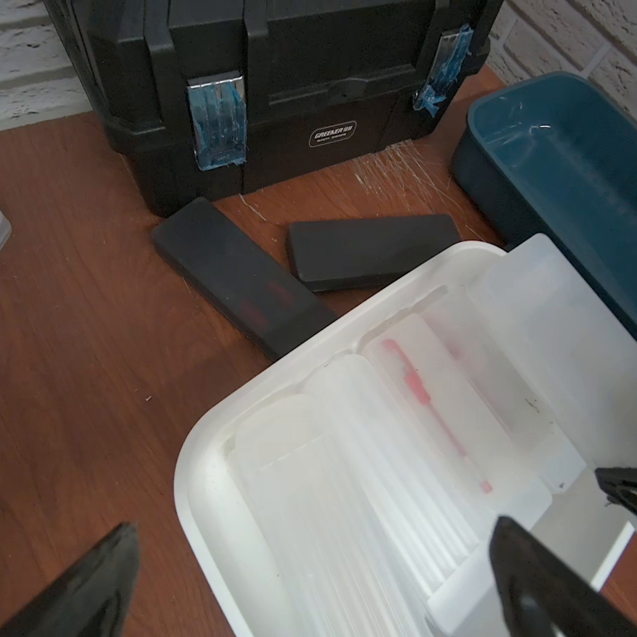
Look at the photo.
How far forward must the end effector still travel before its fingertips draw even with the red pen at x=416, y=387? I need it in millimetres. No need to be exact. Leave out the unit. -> 222
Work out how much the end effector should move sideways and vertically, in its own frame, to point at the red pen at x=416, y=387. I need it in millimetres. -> right: 95, then down: 115
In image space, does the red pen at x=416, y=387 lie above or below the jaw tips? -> above
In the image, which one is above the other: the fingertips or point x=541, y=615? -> the fingertips
